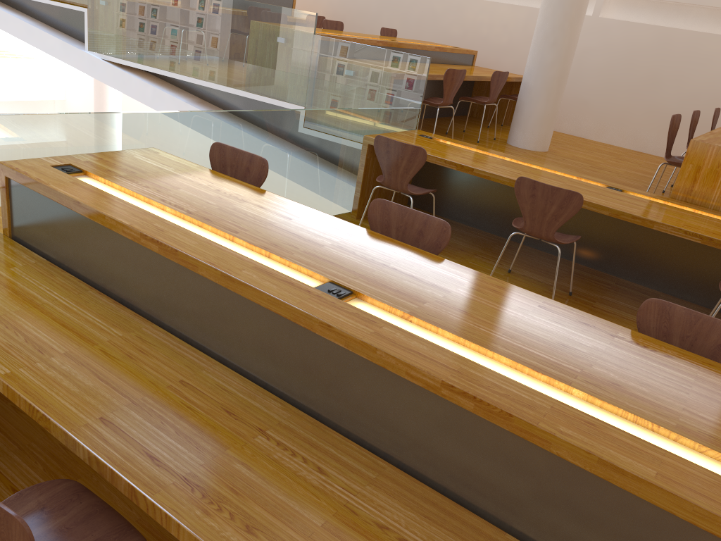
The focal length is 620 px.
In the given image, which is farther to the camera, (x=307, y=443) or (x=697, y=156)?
(x=697, y=156)

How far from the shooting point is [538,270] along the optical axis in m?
4.15

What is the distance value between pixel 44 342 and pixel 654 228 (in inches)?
118

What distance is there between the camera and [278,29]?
5.37 m

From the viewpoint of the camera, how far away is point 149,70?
6.25 metres

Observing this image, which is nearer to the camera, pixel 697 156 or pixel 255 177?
pixel 255 177

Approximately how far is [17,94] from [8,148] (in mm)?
12261

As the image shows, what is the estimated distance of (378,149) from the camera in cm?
397

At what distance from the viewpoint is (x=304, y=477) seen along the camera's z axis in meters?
1.59

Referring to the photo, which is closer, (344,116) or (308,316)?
(308,316)

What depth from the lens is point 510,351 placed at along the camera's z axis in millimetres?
1721

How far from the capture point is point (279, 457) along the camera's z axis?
5.39 ft

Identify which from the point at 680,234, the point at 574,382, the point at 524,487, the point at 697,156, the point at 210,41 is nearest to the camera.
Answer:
the point at 524,487

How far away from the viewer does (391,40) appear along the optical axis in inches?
258

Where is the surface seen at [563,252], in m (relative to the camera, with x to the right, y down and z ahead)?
(1.45, -0.13, 4.46)

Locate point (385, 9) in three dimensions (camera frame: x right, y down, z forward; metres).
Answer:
(0.36, -3.72, 8.91)

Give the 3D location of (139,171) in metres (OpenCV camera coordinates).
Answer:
(-0.96, -0.43, 2.72)

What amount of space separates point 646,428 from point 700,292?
2915 mm

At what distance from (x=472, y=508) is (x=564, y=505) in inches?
9.7

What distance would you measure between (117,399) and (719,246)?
2.99 metres

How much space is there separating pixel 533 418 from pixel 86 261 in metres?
1.74

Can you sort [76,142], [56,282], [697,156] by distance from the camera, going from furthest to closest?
1. [697,156]
2. [76,142]
3. [56,282]

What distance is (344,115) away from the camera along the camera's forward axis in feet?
13.8
